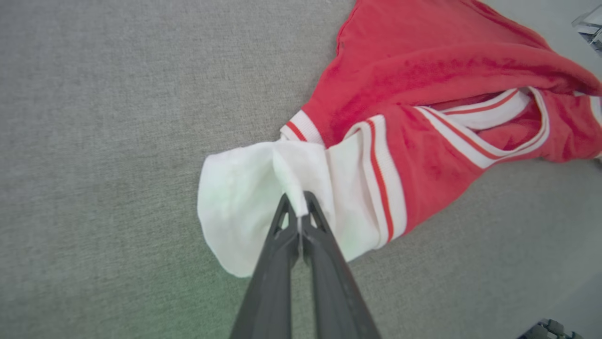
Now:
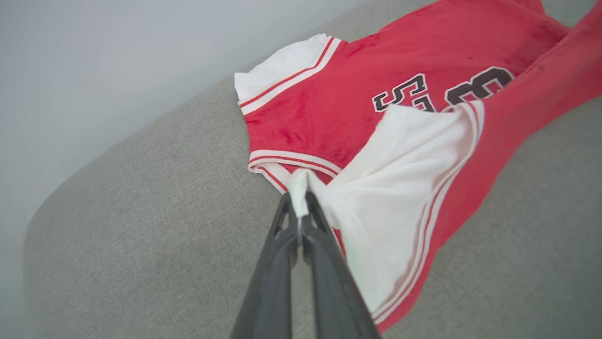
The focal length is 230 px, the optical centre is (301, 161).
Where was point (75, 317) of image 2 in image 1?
out of view
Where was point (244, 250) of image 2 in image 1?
[123, 41]
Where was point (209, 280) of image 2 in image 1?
[51, 58]
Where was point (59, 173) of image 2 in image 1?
out of view
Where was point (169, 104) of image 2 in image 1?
out of view
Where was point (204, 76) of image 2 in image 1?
out of view
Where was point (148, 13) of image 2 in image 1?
out of view
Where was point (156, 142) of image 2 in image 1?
out of view
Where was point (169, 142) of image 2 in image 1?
out of view
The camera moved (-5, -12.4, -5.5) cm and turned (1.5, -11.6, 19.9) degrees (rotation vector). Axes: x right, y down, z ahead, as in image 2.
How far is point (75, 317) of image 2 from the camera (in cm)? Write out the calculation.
Match in image 1: out of view, so can't triangulate
Depth ~ 23.3 cm
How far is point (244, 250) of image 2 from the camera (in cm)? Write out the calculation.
Match in image 1: (123, 41)
Lens distortion: too large to triangulate
Depth ~ 22.6 cm
